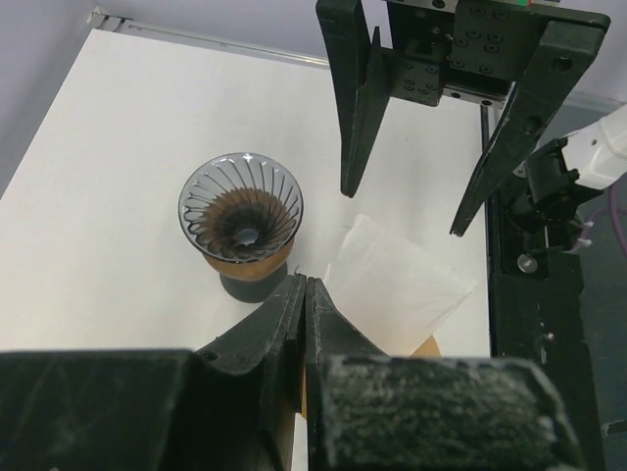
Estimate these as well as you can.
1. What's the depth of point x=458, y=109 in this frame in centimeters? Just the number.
67.2
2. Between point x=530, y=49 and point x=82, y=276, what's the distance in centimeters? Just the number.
53.7
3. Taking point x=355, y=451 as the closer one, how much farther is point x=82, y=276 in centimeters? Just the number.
46.9
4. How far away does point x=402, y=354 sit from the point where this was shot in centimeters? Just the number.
29.7
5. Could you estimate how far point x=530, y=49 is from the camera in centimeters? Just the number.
17.4
